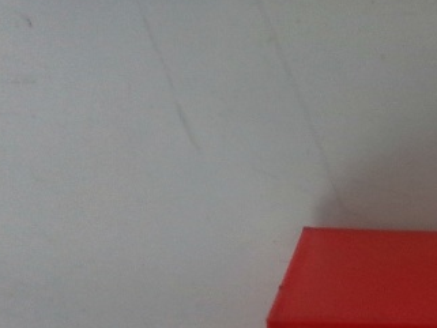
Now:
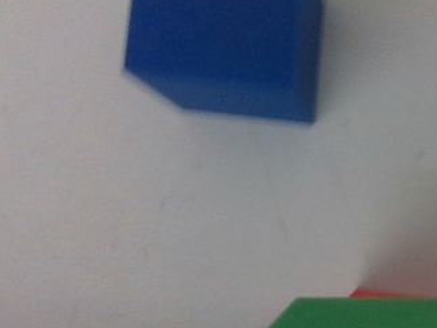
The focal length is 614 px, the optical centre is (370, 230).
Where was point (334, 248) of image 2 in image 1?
[300, 124]
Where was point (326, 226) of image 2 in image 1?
[283, 86]
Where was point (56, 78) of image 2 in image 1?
out of view
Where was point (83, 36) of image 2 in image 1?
out of view
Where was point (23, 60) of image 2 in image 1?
out of view
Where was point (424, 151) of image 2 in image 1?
out of view
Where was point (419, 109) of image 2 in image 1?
out of view
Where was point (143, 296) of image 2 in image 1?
out of view
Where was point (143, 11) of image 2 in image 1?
out of view
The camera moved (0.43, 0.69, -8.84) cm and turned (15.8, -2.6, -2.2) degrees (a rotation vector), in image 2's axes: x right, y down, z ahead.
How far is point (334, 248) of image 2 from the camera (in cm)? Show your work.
Same point in image 1: (300, 124)
Lens distortion: small
Corrected for the turn = (300, 124) rotated by (-15.8, 2.6, 2.2) degrees = (330, 293)
Disparity in y = 293 − 248 = 45 px
Pixels from centre = 293 − 230 = 63 px
Depth = (focal length × move down − pixels from centre × move ahead) / disparity = (614 × 0.69 − 63 × (-8.84)) / 45 = (423.66 − (-556.92)) / 45 = 980.58 / 45 = 21.8 cm
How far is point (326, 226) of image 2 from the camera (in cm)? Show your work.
Same point in image 1: (283, 86)
Lens distortion: small
Corrected for the turn = (283, 86) rotated by (-15.8, 2.6, 2.2) degrees = (316, 256)
Disparity in y = 256 − 226 = 30 px
Pixels from centre = 256 − 230 = 26 px
Depth = (focal length × move down − pixels from centre × move ahead) / disparity = (614 × 0.69 − 26 × (-8.84)) / 30 = (423.66 − (-229.84)) / 30 = 653.5 / 30 = 21.8 cm
